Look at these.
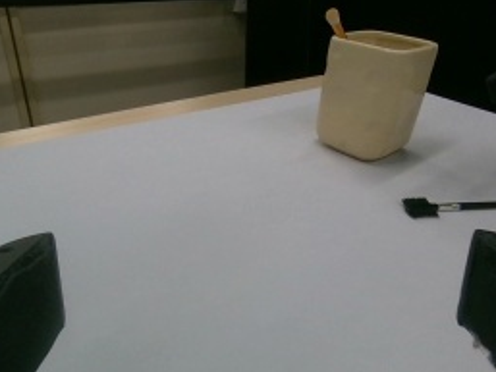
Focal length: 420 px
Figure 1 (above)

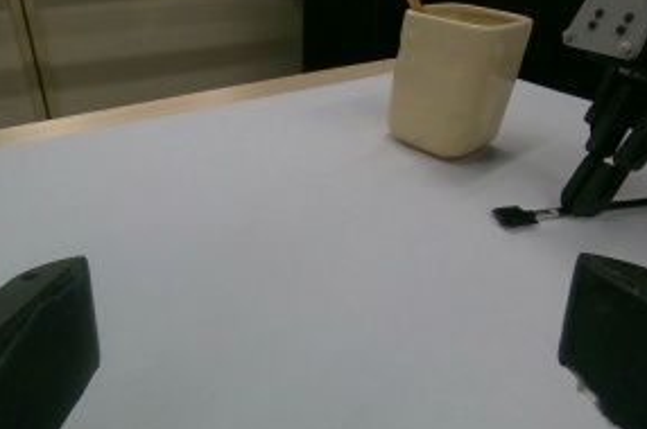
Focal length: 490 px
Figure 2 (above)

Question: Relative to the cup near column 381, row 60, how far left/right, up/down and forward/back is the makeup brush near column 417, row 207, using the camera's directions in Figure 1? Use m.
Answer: right by 0.024; down by 0.131; back by 0.018

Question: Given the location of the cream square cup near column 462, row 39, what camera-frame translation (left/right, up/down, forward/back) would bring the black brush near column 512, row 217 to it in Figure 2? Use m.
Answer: left by 0.027; up by 0.135; forward by 0.020

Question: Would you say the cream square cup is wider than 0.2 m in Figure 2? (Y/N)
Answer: N

